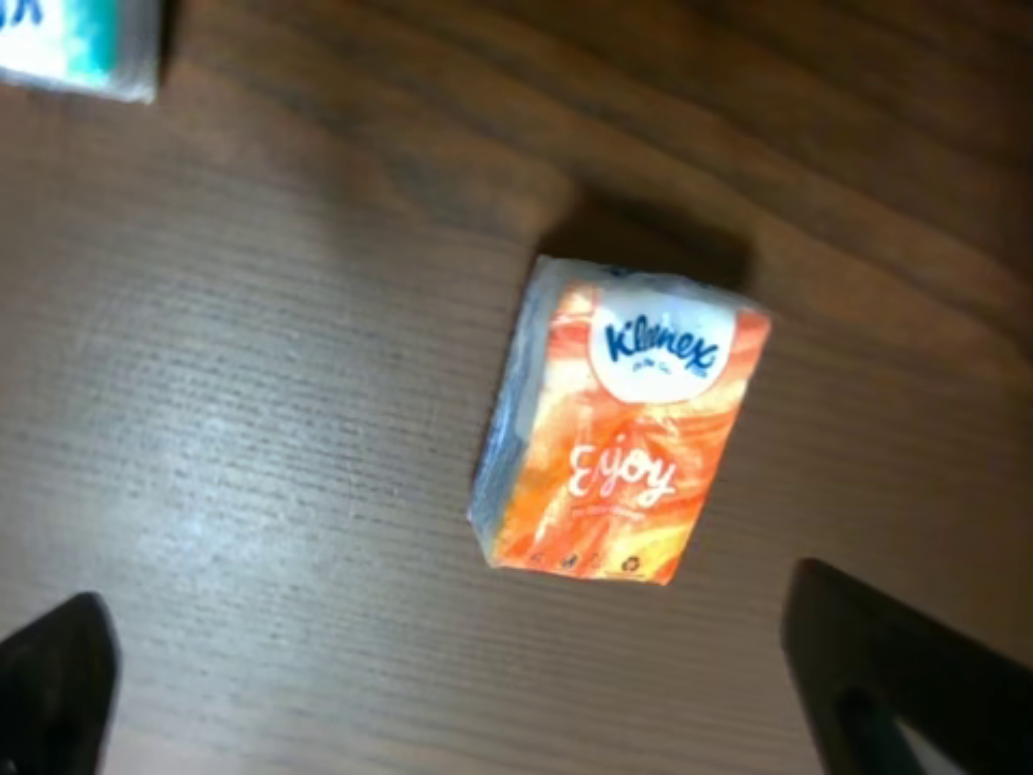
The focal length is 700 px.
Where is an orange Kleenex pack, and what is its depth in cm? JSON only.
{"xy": [635, 351], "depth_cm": 15.3}
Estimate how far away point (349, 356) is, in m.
0.177
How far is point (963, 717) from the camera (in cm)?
6.5
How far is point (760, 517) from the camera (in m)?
0.203
